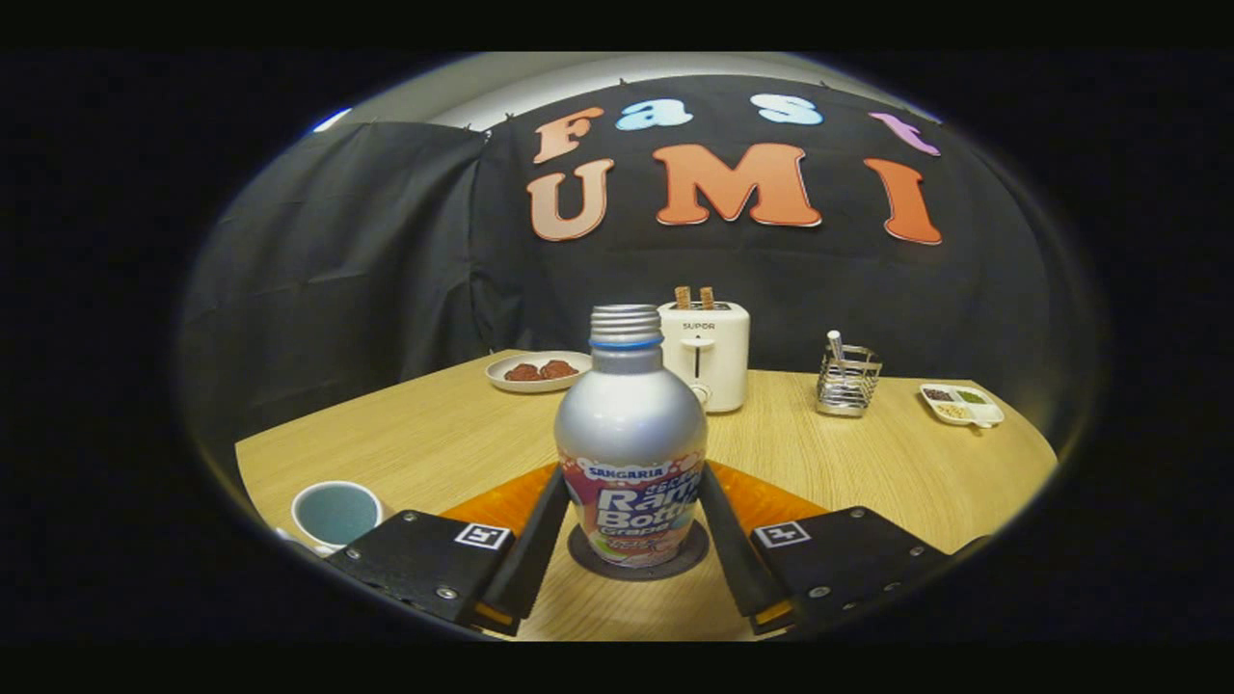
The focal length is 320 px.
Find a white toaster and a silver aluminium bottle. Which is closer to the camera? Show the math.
White toaster: at (705, 345), depth ≈ 37.2 cm
Silver aluminium bottle: at (631, 420), depth ≈ 10.6 cm
Comparison: 10.6 < 37.2
Closer: silver aluminium bottle
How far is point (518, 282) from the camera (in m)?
0.926
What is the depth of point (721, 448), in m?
0.332
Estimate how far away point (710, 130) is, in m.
0.545
